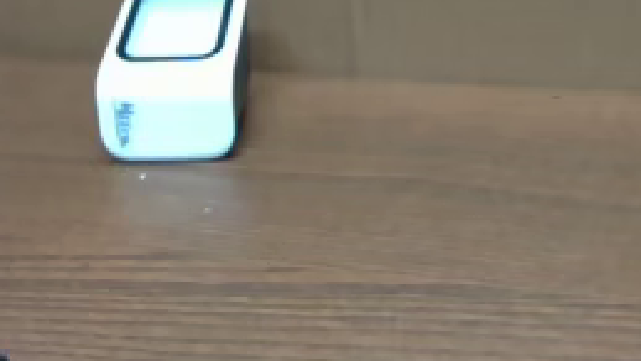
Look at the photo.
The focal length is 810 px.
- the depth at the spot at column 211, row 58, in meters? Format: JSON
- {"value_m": 0.529}
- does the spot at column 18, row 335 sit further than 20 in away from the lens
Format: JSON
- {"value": false}
